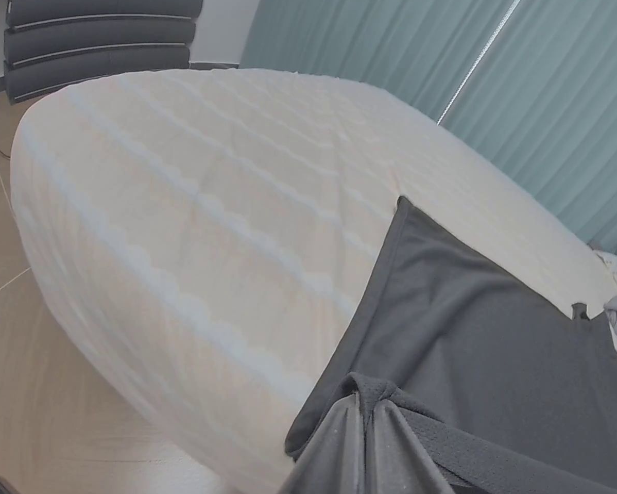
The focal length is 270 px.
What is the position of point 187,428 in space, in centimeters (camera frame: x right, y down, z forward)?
(-12.3, 16.8, 21.7)

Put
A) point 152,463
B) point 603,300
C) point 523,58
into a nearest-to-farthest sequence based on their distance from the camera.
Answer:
1. point 152,463
2. point 603,300
3. point 523,58

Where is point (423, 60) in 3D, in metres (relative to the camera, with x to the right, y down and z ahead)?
(0.642, -1.158, 1.347)

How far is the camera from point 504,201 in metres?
0.64

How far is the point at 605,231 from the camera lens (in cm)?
108.0

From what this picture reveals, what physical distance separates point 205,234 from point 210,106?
25.7 cm

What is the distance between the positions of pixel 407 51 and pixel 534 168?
1.07 metres

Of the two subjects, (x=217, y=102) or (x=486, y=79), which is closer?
(x=217, y=102)

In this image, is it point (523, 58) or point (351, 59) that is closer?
point (523, 58)

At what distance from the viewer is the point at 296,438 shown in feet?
0.46

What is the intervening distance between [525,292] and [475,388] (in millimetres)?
237

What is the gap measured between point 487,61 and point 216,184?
1732 millimetres

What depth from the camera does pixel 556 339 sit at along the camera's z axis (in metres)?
0.25

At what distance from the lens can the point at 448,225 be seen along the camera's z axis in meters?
0.36

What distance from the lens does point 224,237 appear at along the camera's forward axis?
21.2cm

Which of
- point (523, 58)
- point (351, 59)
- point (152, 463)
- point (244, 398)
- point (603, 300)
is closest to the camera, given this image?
point (244, 398)

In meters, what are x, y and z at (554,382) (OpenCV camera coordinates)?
(0.266, 0.151, 0.193)

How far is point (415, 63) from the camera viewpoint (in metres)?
1.38

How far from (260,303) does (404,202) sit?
25.1cm

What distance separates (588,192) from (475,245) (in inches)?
65.89

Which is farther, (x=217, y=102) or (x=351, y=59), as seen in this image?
(x=351, y=59)

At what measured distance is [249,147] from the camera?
323 mm

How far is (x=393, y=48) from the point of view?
1.41 m
